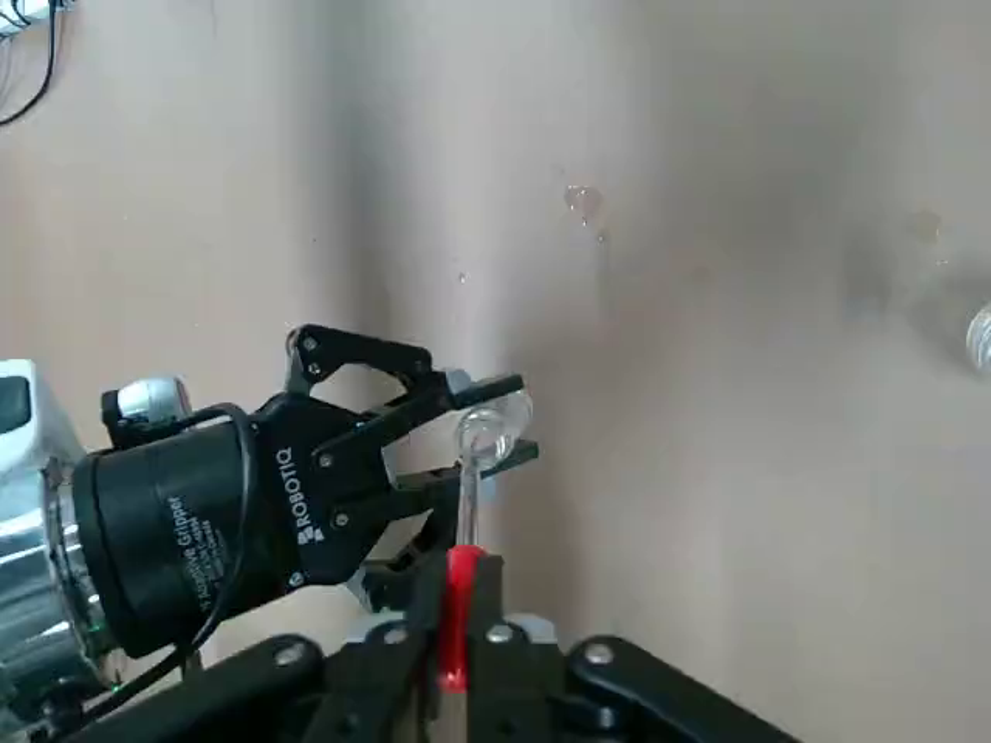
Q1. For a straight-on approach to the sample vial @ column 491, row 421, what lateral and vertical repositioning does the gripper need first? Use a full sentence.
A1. Lining up the fingers on the sample vial @ column 491, row 421 means moving them 0.2 inches to the right and 1.0 inches up.

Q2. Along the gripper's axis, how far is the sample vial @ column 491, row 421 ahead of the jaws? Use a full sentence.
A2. The approach-axis offset between the TCP and the sample vial @ column 491, row 421 is 3.5 inches.

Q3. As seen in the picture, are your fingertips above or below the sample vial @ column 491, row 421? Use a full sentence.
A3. In the picture, the fingertips are below the sample vial @ column 491, row 421.

